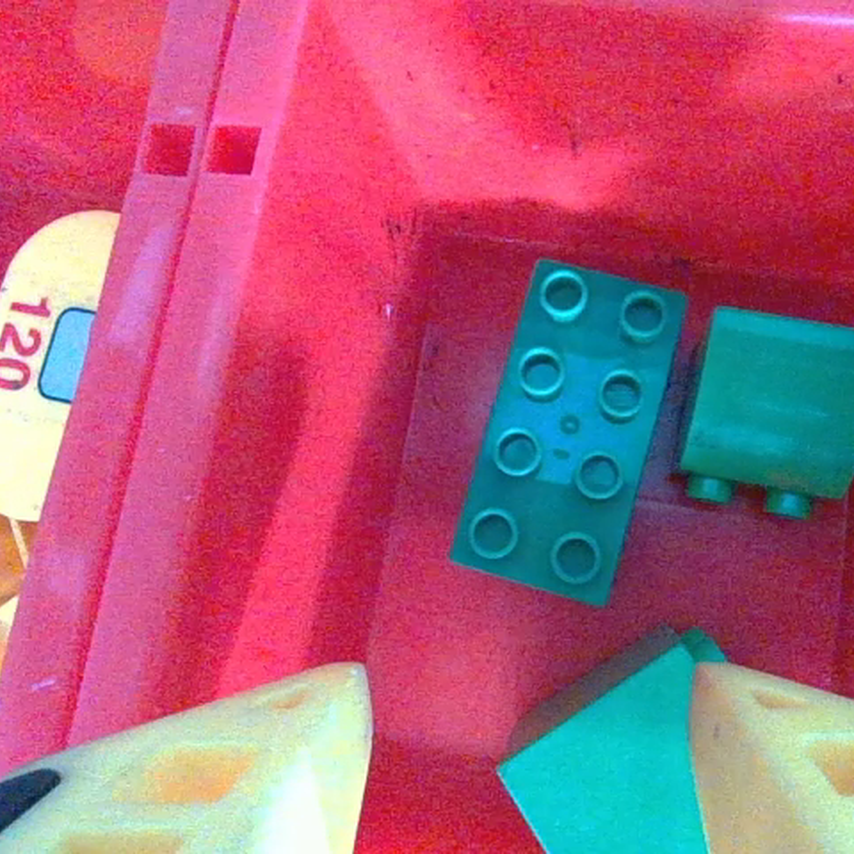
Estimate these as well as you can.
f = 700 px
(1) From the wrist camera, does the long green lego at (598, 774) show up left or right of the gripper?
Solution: right
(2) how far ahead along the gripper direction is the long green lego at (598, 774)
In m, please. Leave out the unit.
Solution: 0.010
